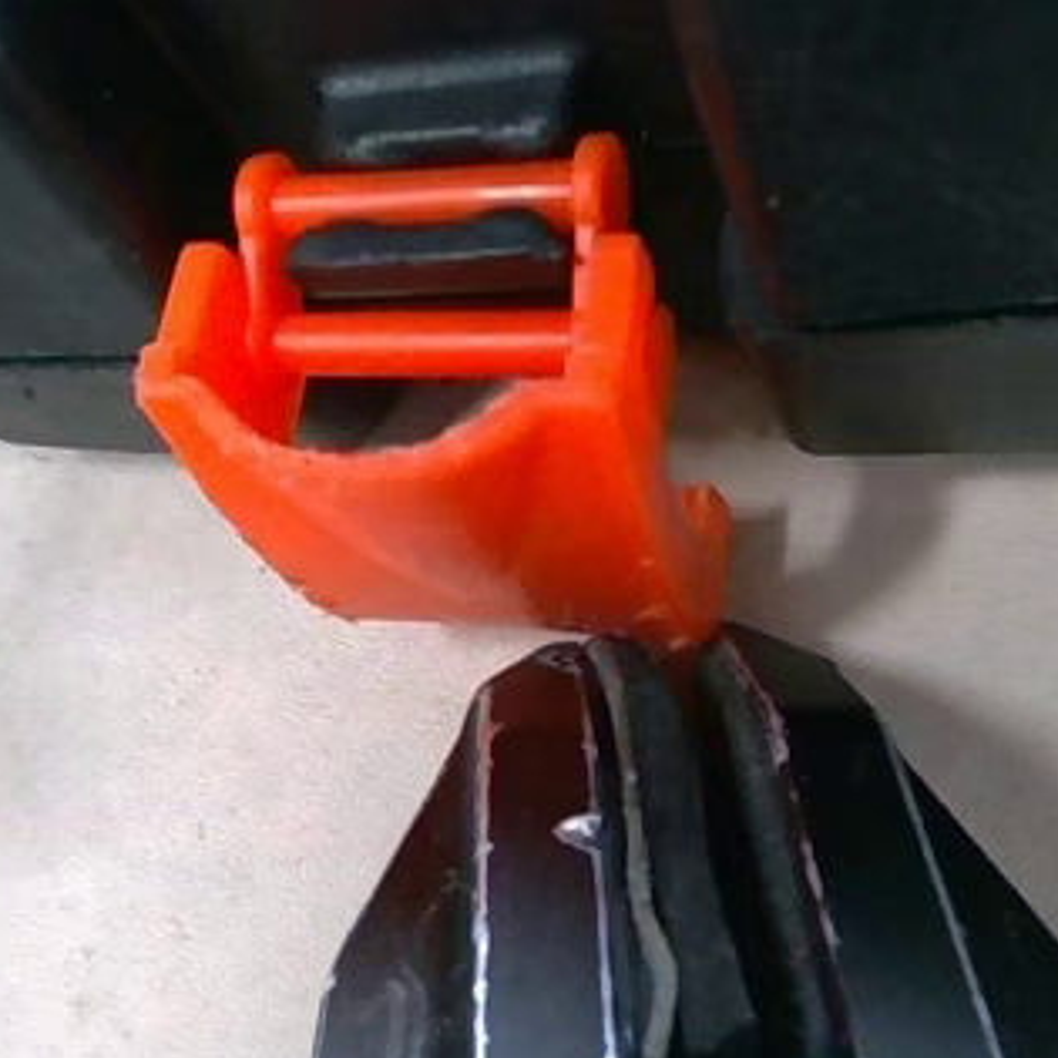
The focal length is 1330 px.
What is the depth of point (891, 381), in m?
0.08
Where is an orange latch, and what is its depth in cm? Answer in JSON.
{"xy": [539, 515], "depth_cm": 7.4}
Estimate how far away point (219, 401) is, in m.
0.07
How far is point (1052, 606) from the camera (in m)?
0.09
